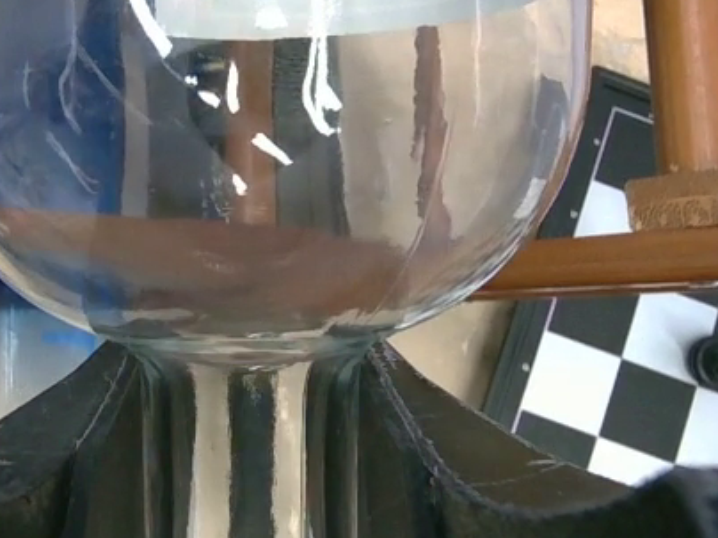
In terms of distance to the camera, between the point at (470,356) and the point at (171,471) the larger belongs to the point at (470,356).
In this photo, of the point at (191,265) and the point at (320,496), the one closer to the camera is the point at (191,265).
Measured from the camera, the point at (135,87) is 8.0 cm away.
The point at (313,77) is at a depth of 8.1 cm.
Relative to the camera, the point at (459,503) sits at a depth of 6.5 cm.
In the real scene, the point at (171,471) and the point at (313,77) are separated by 5.7 cm, point to point.
The distance from the point at (135,87) to the point at (320,496) is 6.2 cm.
